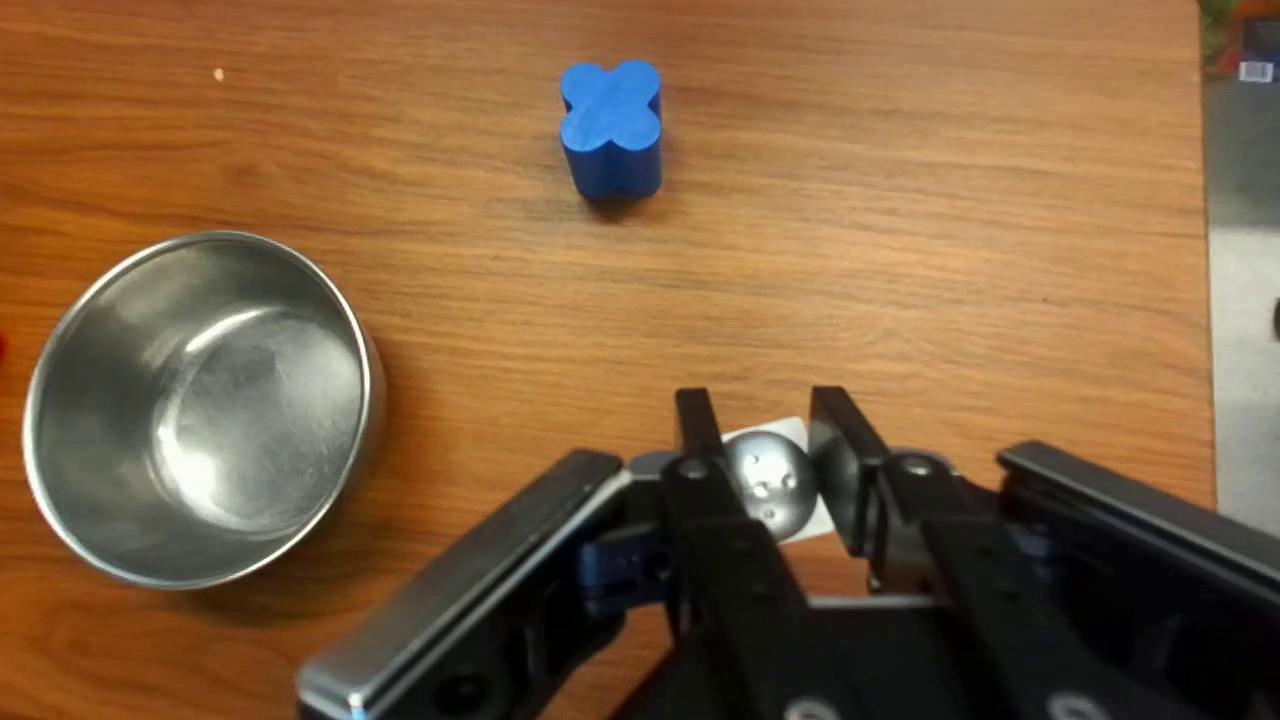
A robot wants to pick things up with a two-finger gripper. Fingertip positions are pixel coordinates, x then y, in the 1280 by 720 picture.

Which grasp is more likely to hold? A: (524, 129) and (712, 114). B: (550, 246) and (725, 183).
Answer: A

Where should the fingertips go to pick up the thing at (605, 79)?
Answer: [[548, 149], [689, 141]]

